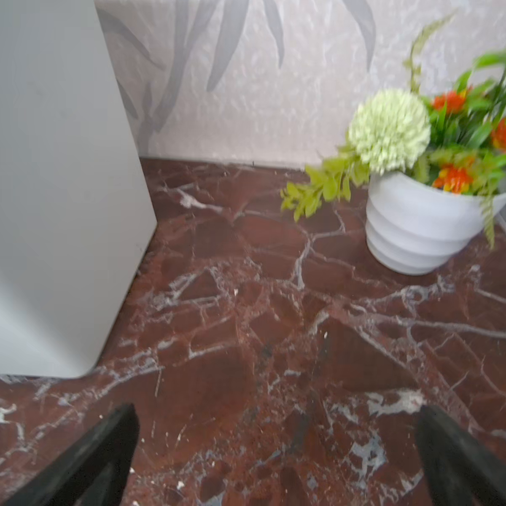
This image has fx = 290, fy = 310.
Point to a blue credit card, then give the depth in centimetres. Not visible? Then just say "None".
None
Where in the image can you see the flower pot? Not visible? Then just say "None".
(421, 228)
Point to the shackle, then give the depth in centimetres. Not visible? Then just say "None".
None
